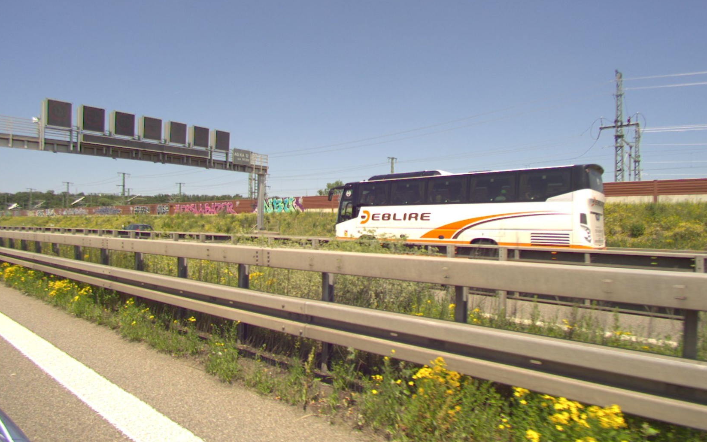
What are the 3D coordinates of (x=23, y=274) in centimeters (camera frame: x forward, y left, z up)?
(926, 731, -116)

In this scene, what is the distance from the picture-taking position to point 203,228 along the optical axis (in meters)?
59.2

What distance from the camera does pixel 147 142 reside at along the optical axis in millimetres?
29606

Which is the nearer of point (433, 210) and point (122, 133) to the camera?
point (433, 210)

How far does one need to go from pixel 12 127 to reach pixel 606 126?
46369 millimetres

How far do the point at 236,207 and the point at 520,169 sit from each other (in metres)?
52.3

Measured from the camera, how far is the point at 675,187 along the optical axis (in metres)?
11.7

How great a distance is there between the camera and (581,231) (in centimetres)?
1303

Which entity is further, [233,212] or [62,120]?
[233,212]

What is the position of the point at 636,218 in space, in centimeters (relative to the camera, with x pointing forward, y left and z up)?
(1214, -782, 8)

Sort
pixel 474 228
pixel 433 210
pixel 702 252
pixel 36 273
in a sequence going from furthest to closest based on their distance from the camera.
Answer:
pixel 433 210
pixel 474 228
pixel 36 273
pixel 702 252

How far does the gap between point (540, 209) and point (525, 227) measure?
734mm

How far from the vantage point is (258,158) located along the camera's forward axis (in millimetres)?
39050

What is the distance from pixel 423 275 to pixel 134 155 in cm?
2475

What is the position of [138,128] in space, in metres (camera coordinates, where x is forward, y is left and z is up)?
(29.33, 15.08, 6.30)

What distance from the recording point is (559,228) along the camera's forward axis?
13.4 m

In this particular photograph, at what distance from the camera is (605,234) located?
12620 millimetres

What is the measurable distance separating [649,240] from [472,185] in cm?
536

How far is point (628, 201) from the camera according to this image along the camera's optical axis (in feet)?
40.3

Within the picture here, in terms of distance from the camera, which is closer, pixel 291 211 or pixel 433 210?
pixel 433 210

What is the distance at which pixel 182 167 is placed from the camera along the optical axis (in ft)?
105

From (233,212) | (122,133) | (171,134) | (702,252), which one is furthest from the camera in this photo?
(233,212)

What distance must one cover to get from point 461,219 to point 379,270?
354 cm
